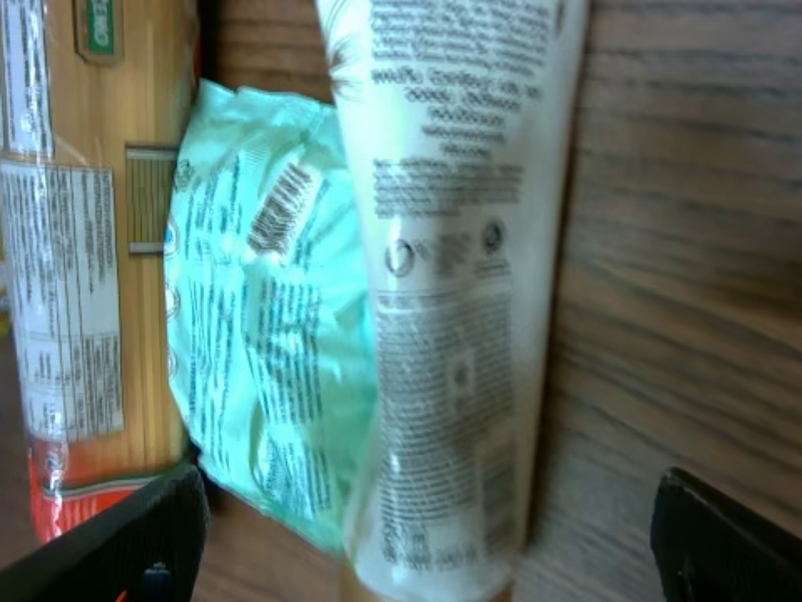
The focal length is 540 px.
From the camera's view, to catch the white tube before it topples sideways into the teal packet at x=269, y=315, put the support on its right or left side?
left
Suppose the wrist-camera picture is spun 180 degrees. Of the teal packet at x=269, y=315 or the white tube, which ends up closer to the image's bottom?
the white tube
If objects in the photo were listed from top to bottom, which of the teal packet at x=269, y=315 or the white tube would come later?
the teal packet
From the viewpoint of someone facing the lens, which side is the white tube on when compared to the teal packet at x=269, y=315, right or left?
left
